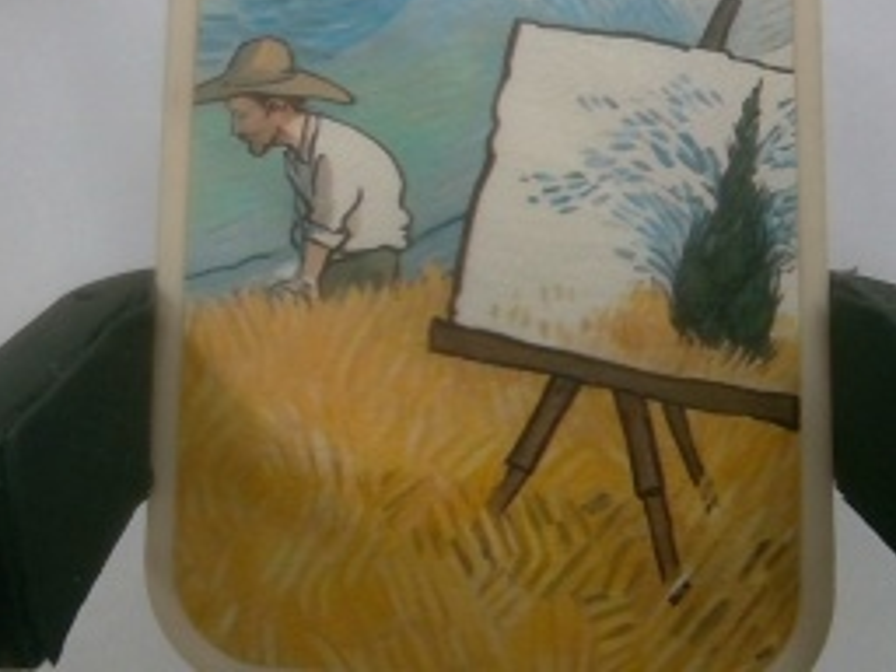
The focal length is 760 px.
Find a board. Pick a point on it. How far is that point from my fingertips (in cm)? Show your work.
Where the fingertips would meet: at (478, 296), depth ≈ 11.2 cm
Board: at (488, 411), depth ≈ 7.5 cm
Forward = object depth - fingertip depth = 7.5 - 11.2 = -3.7 cm
Right of the fingertips ≈ -0.2 cm
Down from the fingertips ≈ 0.9 cm
Distance = sqrt(forward^2 + right^2 + down^2) = sqrt((-3.7)^2 + (-0.2)^2 + 0.9^2) = 3.8 cm
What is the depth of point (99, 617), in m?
0.149
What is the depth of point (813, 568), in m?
0.076
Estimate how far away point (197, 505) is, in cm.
7.9
